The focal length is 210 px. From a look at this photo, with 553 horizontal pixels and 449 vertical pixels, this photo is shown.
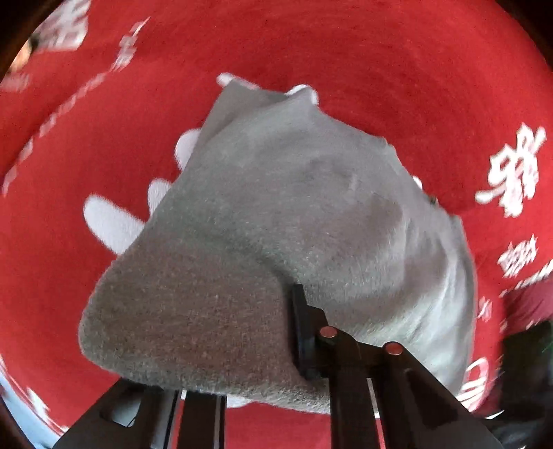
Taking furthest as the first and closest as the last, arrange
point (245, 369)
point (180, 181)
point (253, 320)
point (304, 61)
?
point (304, 61), point (180, 181), point (253, 320), point (245, 369)

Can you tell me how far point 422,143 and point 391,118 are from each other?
5.0cm

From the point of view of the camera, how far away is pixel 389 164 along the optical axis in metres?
0.209

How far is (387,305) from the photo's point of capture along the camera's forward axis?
14.2cm

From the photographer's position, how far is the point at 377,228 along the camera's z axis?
164mm

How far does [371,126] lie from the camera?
0.628 feet

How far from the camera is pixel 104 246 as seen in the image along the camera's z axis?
0.105 metres

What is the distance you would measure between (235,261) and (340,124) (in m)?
0.183

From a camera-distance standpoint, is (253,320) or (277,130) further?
(277,130)

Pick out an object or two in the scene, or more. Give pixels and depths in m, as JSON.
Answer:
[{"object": "small grey garment", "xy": [311, 214], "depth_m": 0.147}]

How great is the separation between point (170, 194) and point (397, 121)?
0.220 meters

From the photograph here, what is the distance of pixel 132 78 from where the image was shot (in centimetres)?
15.4

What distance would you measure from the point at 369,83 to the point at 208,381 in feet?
0.791

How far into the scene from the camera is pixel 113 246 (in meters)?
0.107

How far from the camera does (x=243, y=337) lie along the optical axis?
79 mm

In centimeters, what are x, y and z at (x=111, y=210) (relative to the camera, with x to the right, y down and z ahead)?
(-11.4, -1.5, 11.3)

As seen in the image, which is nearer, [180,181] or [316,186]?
[180,181]

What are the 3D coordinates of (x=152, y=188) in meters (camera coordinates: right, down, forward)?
(-0.088, -0.031, 0.130)
